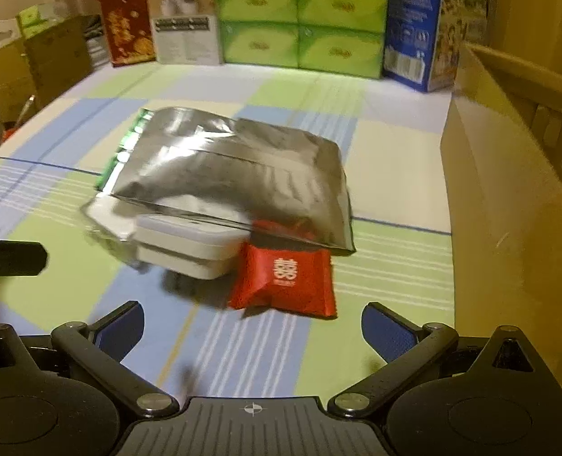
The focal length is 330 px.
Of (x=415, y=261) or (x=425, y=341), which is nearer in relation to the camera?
(x=425, y=341)

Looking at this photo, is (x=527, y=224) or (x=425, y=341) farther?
(x=527, y=224)

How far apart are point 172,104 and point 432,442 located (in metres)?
0.44

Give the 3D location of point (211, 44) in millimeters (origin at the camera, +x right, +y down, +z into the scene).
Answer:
(-106, -295, 476)

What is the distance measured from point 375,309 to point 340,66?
17.46 inches

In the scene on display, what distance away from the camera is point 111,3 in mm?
429

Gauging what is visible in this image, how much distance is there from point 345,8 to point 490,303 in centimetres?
42.3

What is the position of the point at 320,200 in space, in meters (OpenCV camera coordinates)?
(0.027, -0.018, 0.227)

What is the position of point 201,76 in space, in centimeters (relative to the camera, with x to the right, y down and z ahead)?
(-11.8, -23.3, 47.2)

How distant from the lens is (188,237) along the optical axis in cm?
17.9

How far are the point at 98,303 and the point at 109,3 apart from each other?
0.52 m

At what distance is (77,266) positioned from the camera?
225 millimetres

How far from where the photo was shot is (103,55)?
115.6cm

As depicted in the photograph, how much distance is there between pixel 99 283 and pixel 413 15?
490mm

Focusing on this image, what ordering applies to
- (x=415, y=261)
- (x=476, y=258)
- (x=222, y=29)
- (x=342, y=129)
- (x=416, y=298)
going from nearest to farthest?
(x=476, y=258), (x=416, y=298), (x=415, y=261), (x=342, y=129), (x=222, y=29)

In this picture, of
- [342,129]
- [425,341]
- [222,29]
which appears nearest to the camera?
[425,341]

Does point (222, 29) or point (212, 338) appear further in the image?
point (222, 29)

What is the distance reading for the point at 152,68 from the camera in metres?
0.51

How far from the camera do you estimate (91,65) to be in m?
1.12

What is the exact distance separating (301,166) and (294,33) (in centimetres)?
32.5

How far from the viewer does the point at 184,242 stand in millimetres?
179

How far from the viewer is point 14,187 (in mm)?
294

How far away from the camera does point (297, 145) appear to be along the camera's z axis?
0.764 feet
